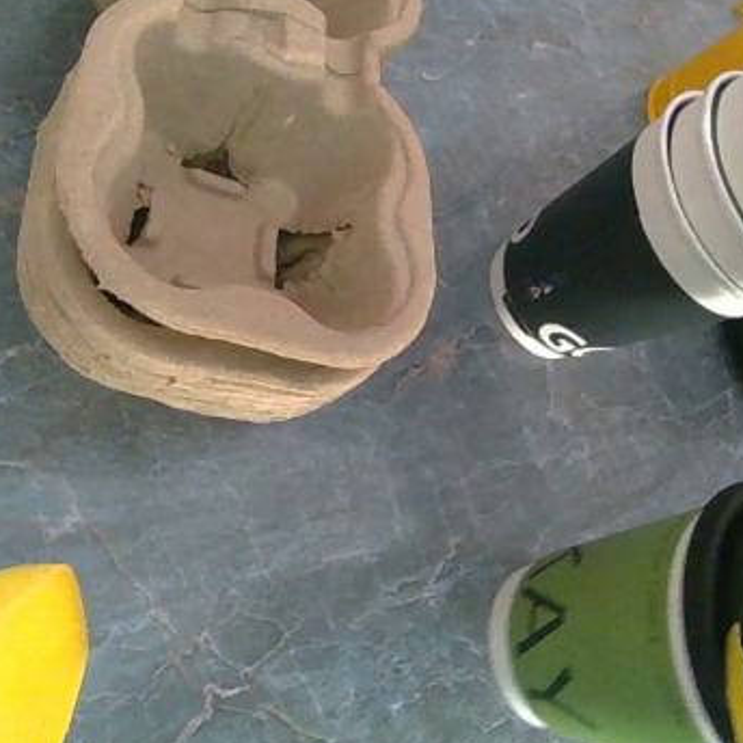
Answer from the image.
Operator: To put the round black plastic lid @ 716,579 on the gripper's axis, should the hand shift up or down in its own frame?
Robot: down
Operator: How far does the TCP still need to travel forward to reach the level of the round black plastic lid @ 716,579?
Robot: 10.5 cm
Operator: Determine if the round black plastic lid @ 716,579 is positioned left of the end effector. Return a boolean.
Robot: false
